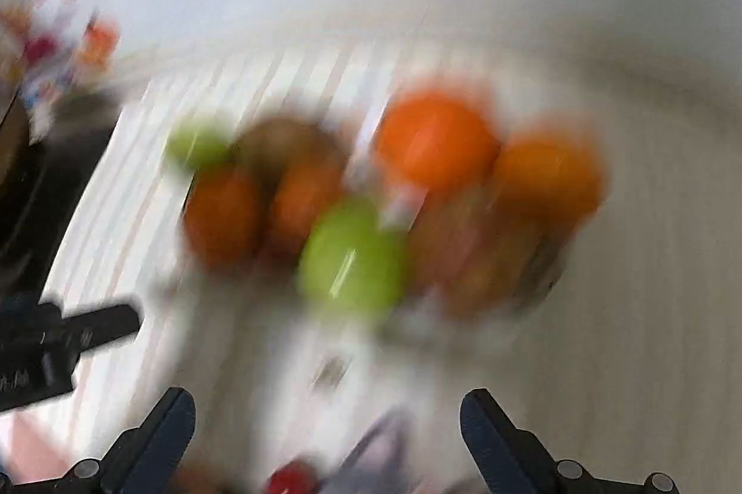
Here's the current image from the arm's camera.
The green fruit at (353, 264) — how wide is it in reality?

5.3 centimeters

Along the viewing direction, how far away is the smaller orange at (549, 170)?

15.1 centimeters

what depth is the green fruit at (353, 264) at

17.4 centimeters

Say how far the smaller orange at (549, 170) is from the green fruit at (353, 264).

11.0 centimeters

